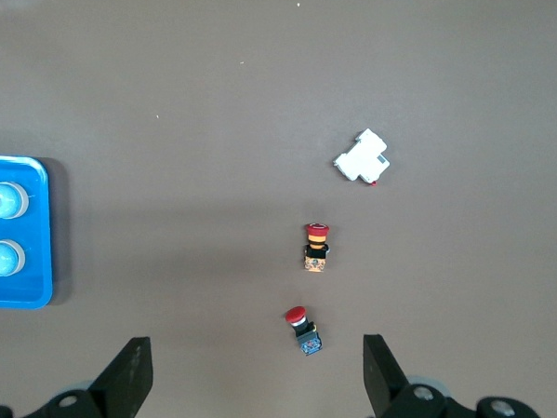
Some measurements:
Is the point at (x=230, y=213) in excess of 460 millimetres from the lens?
Yes.

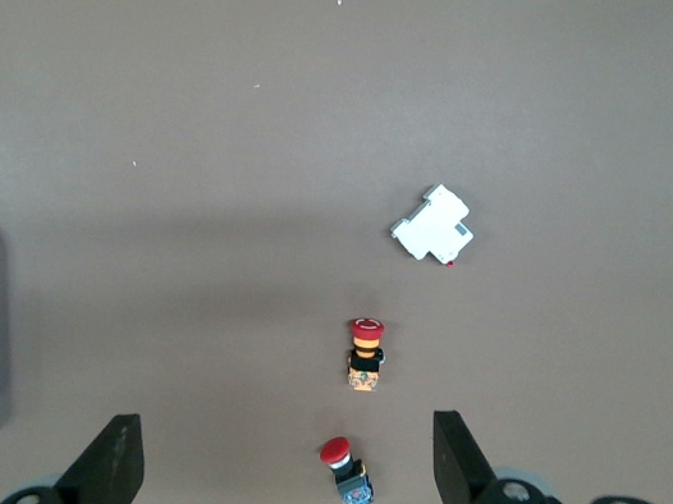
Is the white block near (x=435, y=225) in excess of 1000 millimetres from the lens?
No.

